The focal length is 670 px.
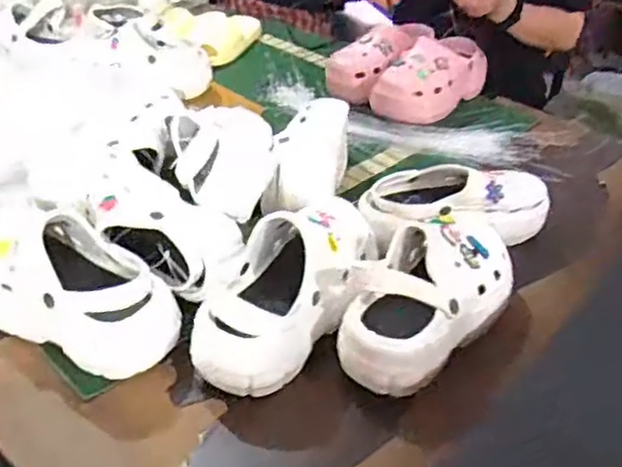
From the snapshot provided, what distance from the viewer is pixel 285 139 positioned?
85.6 cm

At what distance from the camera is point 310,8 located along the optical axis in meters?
1.730

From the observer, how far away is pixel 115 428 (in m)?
0.616

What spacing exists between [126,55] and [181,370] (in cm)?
62.6

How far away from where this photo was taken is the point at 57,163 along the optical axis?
0.834 metres

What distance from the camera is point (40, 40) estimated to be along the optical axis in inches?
47.59

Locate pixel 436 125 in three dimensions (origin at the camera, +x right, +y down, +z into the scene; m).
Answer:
(0.209, -0.179, 1.095)

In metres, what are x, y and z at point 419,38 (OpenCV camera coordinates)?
(0.187, -0.336, 1.127)

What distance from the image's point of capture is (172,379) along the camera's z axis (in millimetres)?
664

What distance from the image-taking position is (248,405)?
2.104 feet

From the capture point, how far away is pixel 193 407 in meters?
0.636

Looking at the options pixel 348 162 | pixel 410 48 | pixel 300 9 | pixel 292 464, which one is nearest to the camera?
pixel 292 464

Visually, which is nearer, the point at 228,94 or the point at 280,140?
the point at 280,140

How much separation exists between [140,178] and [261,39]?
66.9cm

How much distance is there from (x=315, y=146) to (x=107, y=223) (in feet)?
0.912

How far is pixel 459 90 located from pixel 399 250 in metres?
0.513

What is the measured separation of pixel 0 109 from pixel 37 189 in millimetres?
273

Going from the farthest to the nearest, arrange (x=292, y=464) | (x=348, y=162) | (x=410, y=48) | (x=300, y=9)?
(x=300, y=9) → (x=410, y=48) → (x=348, y=162) → (x=292, y=464)

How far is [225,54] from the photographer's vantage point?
4.197 feet

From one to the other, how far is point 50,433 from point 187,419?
0.386 ft

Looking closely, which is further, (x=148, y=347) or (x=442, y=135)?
(x=442, y=135)

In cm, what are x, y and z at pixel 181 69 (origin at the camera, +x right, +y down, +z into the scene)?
(-21.9, -27.8, 113.0)
